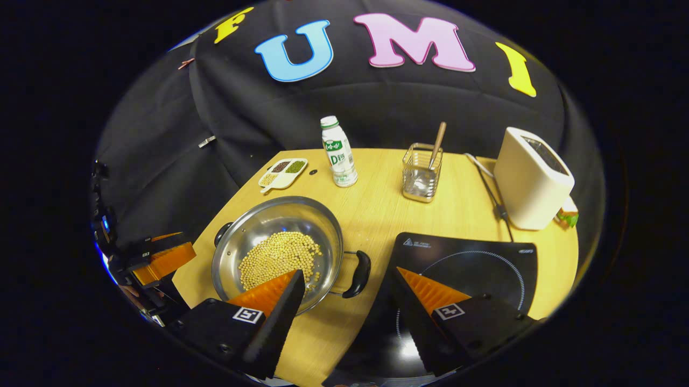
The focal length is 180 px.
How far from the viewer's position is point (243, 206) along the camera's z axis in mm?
553

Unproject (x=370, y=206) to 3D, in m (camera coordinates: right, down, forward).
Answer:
(0.058, 0.023, 0.399)

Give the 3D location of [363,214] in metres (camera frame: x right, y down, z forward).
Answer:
(0.040, 0.043, 0.387)

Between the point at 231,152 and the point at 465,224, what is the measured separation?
39.64 inches

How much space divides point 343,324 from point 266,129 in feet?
2.752

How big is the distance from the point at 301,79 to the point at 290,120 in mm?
218

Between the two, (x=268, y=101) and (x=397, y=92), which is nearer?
(x=397, y=92)

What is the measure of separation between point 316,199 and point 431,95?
56.3 centimetres

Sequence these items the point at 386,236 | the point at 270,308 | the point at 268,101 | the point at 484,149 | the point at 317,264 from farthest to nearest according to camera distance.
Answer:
the point at 268,101 > the point at 484,149 > the point at 386,236 > the point at 317,264 > the point at 270,308

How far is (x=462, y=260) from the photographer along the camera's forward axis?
0.200 m

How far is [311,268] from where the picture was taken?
0.937 ft

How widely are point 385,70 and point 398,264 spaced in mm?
646

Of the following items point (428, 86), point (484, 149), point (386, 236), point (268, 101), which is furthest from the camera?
point (268, 101)

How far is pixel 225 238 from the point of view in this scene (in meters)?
0.301

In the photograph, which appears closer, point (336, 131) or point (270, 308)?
point (270, 308)

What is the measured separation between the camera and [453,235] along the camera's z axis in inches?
11.22

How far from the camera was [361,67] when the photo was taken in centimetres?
44.4

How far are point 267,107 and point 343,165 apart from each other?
0.526 meters

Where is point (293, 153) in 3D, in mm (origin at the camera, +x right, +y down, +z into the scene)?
(-233, -229, 732)

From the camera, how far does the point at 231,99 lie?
1.774 ft

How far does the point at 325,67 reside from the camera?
0.465 m

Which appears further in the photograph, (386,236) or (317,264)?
(386,236)

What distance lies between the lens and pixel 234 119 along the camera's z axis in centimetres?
61.6
